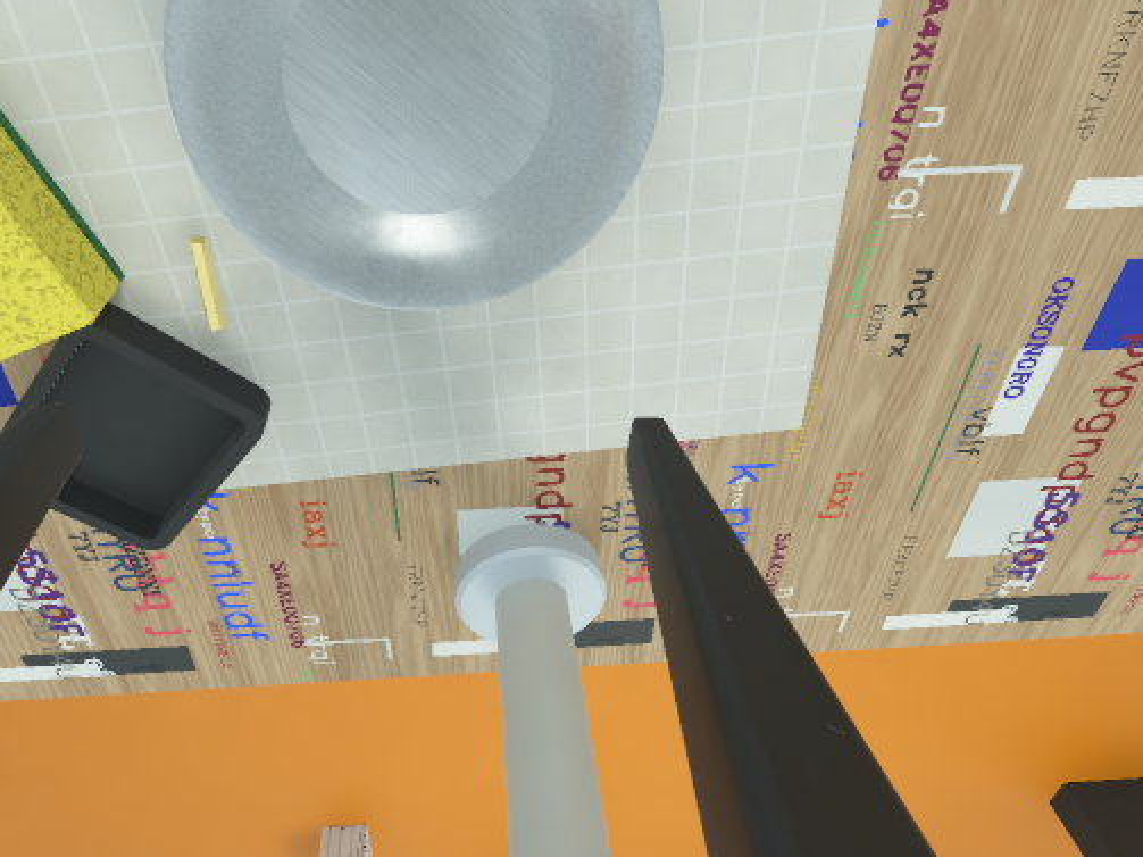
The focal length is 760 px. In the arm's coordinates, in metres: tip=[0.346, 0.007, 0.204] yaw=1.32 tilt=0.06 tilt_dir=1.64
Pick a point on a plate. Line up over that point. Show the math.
Plate: at (414, 55)
Where the gripper would land: (400, 71)
Offset right in the picture ~ 0.006 m
Offset up in the picture ~ 0.006 m
Picture right, in the arm's axes = (cos(yaw), sin(yaw)) = (cos(1.32), sin(1.32)) = (0.248, 0.969)
Picture up, in the arm's axes = (-sin(yaw), cos(yaw)) = (-0.969, 0.248)
Move = offset right * picture right + offset up * picture up = 0.006 * (0.248, 0.969) + 0.006 * (-0.969, 0.248) = (-0.004, 0.007) m
New position = tip + move = (0.346, 0.007) + (-0.004, 0.007) = (0.342, 0.014) m
Length of the move = sqrt((-0.004)**2 + 0.007**2) = 0.008 m
Lined up before moving (within 0.02 m)? 0.008 < 0.02, so yes
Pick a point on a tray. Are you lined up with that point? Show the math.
Tray: at (144, 426)
Where the gripper would land: (400, 71)
Offset right in the picture ~ -0.134 m
Offset up in the picture ~ -0.175 m
Picture right, in the arm's axes = (cos(yaw), sin(yaw)) = (cos(1.32), sin(1.32)) = (0.248, 0.969)
Picture up, in the arm's axes = (-sin(yaw), cos(yaw)) = (-0.969, 0.248)
Move = offset right * picture right + offset up * picture up = -0.134 * (0.248, 0.969) + (-0.175) * (-0.969, 0.248) = (0.136, -0.173) m
New position = tip + move = (0.346, 0.007) + (0.136, -0.173) = (0.482, -0.166) m
Length of the move = sqrt(0.136**2 + (-0.173)**2) = 0.220 m
Lined up (within 0.02 m)? 0.220 >= 0.02, so no
